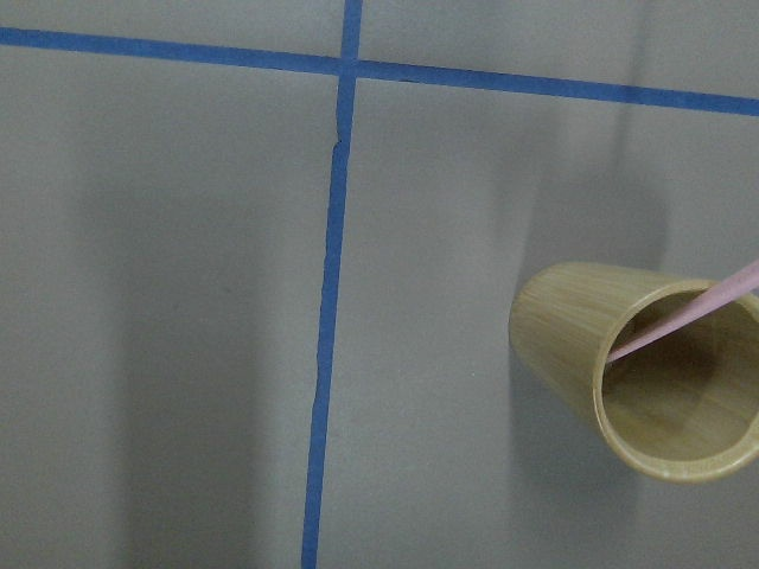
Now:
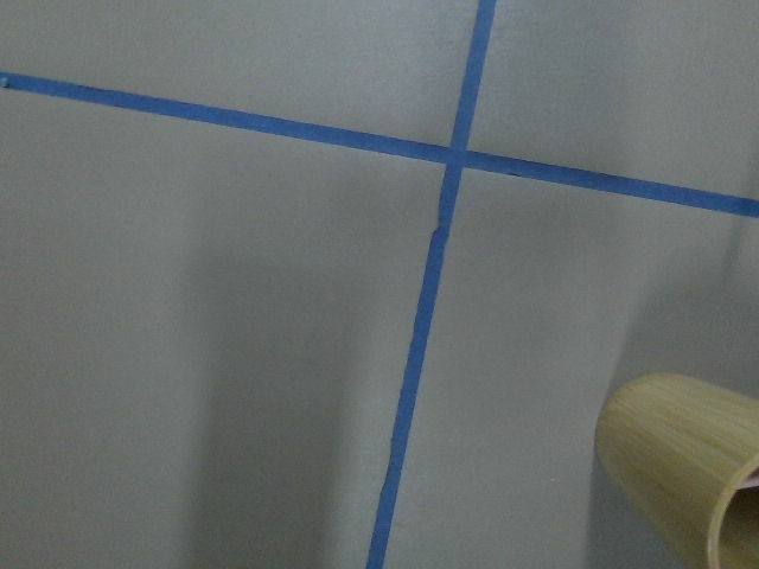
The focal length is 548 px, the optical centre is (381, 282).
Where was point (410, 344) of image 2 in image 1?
[324, 261]
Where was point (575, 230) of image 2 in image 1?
[472, 132]
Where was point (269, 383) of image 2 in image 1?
[188, 316]
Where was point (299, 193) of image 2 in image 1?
[192, 119]
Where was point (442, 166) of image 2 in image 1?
[335, 78]
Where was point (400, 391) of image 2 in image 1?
[319, 308]
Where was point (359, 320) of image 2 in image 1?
[271, 243]
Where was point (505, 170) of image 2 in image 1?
[398, 76]
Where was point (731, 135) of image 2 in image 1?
[611, 24]
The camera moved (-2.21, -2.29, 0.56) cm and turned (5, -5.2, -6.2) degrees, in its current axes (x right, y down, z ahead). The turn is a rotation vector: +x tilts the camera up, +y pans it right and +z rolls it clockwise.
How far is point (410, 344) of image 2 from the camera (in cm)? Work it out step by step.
Match in image 1: (324, 261)
Lens distortion: small
Without the rotation = (324, 261) rotated by (-5, 5.2, 6.2) degrees = (374, 305)
Shift in y = 305 − 344 = -39 px
Pixels from centre = 305 − 282 = 23 px
Depth = (focal length × move down − pixels from centre × move ahead) / shift = (548 × (-2.29) − 23 × 0.56) / (-39) = (-1254.92 − 12.88) / (-39) = -1267.8 / (-39) = 32.5 cm
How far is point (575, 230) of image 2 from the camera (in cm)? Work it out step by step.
Match in image 1: (472, 132)
Lens distortion: small
Without the rotation = (472, 132) rotated by (-5, 5.2, 6.2) degrees = (535, 193)
Shift in x = 535 − 575 = -40 px
Pixels from centre = 535 − 381 = 154 px
Depth = (focal length × move right − pixels from centre × move ahead) / shift = (548 × (-2.21) − 154 × 0.56) / (-40) = (-1211.08 − 86.24) / (-40) = -1297.32 / (-40) = 32.4 cm
